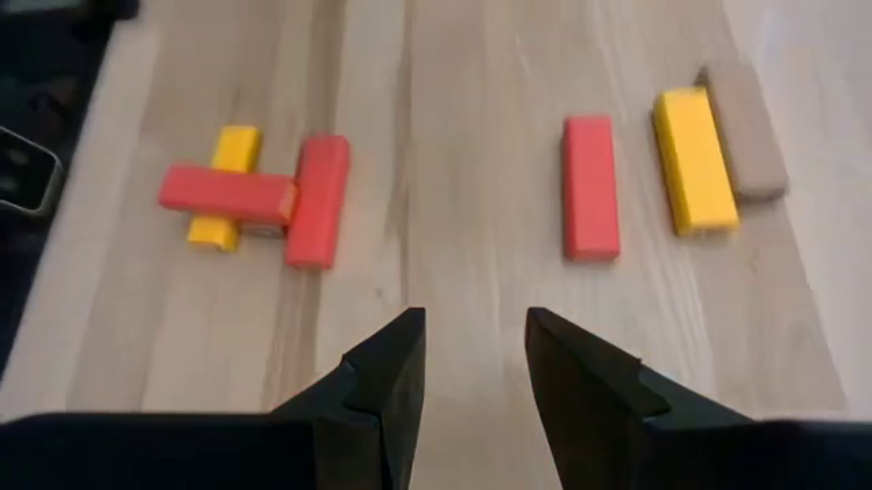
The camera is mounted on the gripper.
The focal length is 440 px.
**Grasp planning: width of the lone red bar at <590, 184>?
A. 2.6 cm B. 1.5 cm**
A

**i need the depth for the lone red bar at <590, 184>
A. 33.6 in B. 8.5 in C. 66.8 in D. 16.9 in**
B

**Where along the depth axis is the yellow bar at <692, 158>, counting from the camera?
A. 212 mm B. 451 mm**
A

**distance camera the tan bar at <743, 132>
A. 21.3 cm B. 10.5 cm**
A

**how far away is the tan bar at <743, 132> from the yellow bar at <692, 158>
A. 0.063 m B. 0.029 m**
B

